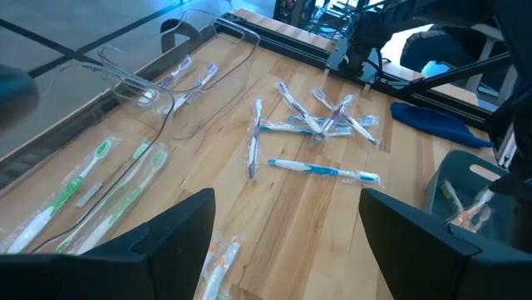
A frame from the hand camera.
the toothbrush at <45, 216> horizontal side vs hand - Left.
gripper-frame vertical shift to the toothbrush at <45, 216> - 125 mm down.
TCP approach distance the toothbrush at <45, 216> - 176 mm.
